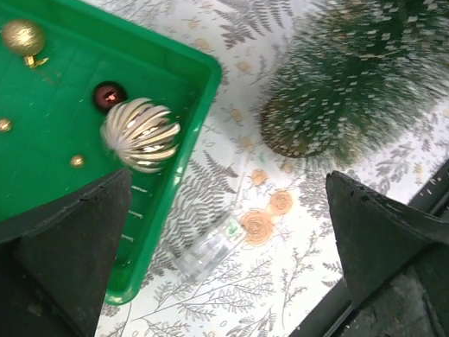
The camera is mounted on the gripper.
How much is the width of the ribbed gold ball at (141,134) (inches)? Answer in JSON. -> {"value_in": 2.8}
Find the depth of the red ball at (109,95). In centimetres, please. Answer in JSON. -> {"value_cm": 34.2}
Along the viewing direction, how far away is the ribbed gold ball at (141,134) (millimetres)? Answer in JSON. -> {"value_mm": 303}
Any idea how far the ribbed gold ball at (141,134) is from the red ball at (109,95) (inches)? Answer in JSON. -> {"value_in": 2.7}
